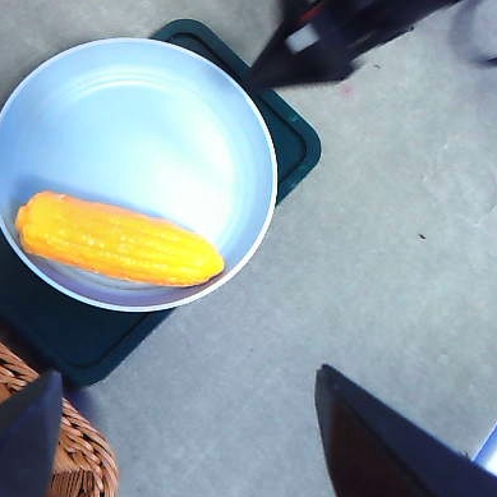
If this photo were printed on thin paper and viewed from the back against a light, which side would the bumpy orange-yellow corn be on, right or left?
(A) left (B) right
B

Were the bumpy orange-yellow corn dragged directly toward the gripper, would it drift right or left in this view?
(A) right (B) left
A

